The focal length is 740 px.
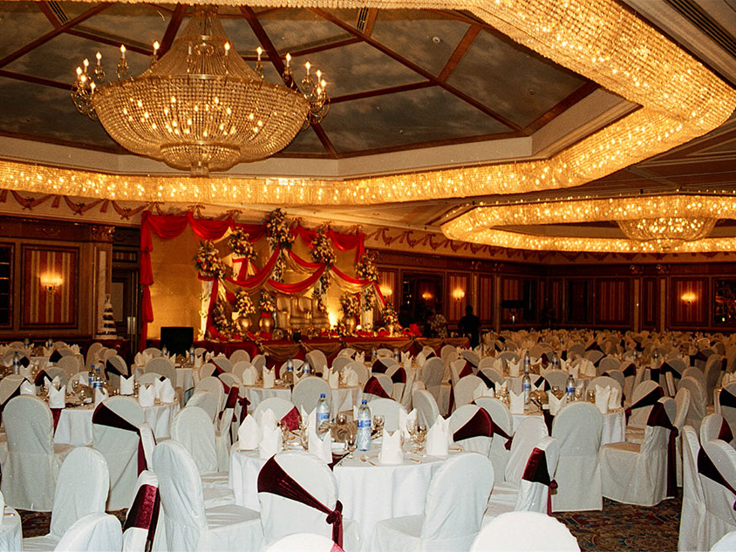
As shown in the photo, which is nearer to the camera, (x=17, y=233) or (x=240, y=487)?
(x=240, y=487)

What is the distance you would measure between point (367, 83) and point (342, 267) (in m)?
9.09

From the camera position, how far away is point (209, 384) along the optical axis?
276 inches

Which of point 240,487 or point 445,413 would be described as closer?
point 240,487

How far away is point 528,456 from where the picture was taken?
4.25 meters

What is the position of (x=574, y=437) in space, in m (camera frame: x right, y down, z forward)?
(1.61, 1.26, 5.83)

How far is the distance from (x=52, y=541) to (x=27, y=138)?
7905 mm

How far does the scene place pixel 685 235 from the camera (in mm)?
12977

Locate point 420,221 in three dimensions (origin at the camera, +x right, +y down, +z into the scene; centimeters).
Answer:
(128, -134, 1809)

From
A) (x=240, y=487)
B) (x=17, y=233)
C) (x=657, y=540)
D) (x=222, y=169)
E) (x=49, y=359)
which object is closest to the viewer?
(x=240, y=487)

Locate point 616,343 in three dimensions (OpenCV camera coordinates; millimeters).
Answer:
(5405, 1458, 16179)

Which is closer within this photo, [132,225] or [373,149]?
[373,149]

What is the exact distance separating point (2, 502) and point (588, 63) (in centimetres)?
402

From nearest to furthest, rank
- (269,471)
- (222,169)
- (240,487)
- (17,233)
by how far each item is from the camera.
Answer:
(269,471)
(240,487)
(222,169)
(17,233)

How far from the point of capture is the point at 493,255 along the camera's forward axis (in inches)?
912

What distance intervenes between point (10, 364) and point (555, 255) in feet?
64.4

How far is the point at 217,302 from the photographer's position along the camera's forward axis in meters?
14.2

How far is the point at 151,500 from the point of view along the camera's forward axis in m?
2.98

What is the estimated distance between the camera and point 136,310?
15271mm

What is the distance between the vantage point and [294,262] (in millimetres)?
15521

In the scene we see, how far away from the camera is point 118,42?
24.4 feet

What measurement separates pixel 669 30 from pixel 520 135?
4.37 metres

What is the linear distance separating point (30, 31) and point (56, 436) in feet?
12.6
